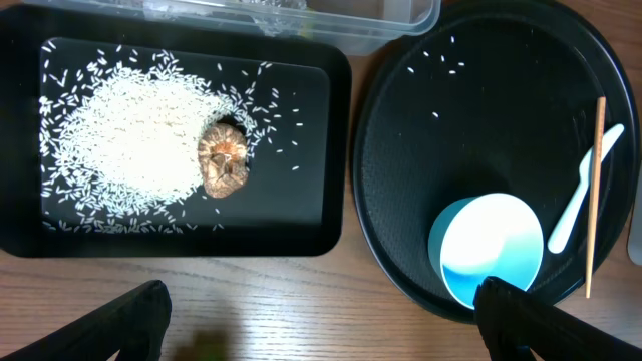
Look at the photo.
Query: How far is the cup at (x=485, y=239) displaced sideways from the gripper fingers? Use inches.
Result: right: 7 in
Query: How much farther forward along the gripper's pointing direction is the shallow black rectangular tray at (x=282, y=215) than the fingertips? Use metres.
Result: ~0.20 m
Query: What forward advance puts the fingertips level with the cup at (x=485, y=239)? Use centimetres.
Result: ~23 cm
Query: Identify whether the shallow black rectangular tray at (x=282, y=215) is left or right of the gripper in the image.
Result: left
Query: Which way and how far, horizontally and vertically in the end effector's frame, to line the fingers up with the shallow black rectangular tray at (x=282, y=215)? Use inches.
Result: left: 2 in, down: 4 in
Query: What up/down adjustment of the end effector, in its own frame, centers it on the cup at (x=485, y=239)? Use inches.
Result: down: 6 in
